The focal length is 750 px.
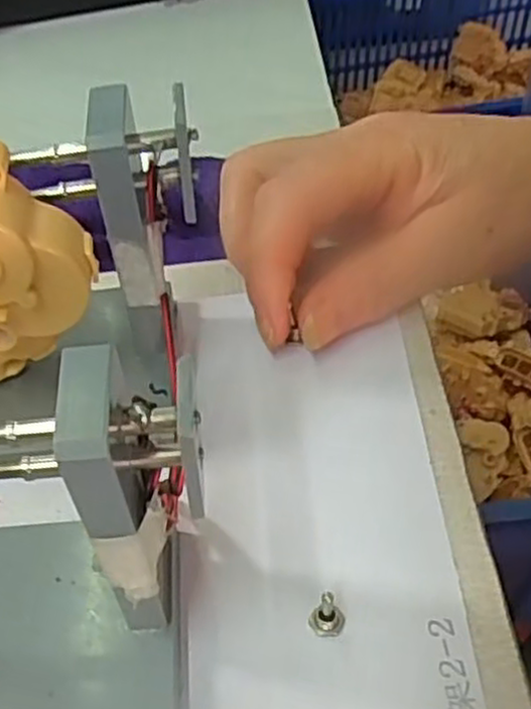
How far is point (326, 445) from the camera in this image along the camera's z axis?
23.1 cm

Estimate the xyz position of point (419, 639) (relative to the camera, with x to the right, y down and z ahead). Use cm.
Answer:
(3.9, 7.2, 18.5)

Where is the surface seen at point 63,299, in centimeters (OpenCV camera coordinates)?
(-5.6, -1.4, 21.0)

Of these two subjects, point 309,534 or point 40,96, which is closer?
point 309,534

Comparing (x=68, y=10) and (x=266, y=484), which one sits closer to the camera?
(x=266, y=484)

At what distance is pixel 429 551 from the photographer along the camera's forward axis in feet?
0.66

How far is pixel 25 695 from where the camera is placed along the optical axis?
166 millimetres

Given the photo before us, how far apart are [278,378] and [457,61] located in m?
1.43

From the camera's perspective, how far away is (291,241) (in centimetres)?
25.0

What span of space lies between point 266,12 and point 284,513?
1.524ft

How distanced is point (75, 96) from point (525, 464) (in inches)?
20.25

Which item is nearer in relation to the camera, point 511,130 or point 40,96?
point 511,130

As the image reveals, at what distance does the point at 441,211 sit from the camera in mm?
263

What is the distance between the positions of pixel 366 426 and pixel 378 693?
8.4cm

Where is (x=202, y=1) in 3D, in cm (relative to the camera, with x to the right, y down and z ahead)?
(-4.9, -24.5, 59.7)

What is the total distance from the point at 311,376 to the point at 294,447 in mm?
29

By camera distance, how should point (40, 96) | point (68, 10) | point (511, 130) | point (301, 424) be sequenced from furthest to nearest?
point (68, 10) > point (40, 96) > point (511, 130) > point (301, 424)

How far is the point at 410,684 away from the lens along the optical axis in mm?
177

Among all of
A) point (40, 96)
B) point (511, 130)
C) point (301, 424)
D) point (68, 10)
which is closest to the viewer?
point (301, 424)

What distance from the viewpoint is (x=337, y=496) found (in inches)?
8.53

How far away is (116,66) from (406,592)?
46.0cm

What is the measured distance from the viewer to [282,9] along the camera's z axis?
1.939 feet

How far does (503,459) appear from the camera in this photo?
740 mm
